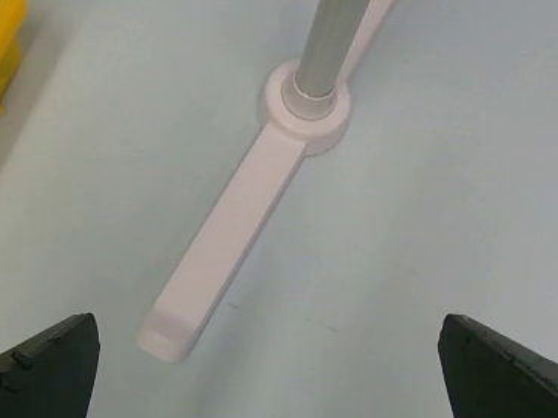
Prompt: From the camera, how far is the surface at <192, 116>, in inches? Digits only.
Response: 15.7

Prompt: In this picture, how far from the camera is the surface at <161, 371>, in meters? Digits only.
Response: 0.342

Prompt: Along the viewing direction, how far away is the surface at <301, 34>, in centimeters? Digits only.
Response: 43.1

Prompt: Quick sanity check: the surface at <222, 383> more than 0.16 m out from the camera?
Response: Yes.

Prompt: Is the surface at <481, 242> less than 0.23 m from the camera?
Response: No.

